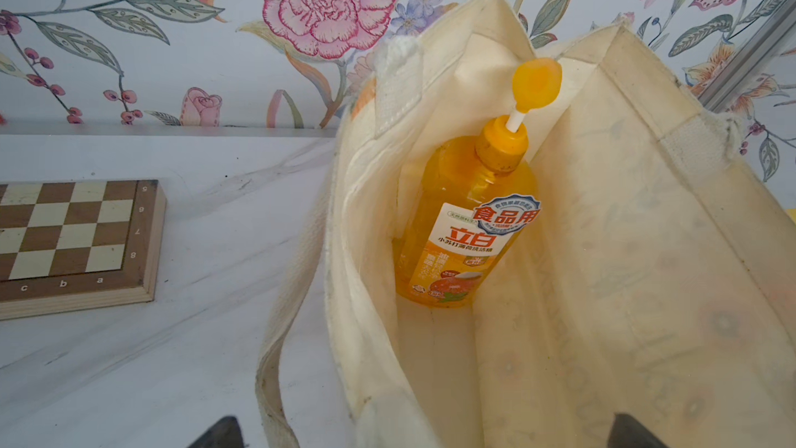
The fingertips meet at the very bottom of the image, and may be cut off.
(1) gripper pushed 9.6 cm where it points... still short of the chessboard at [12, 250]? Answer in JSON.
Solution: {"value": true}
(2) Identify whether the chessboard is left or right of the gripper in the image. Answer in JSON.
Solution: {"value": "left"}
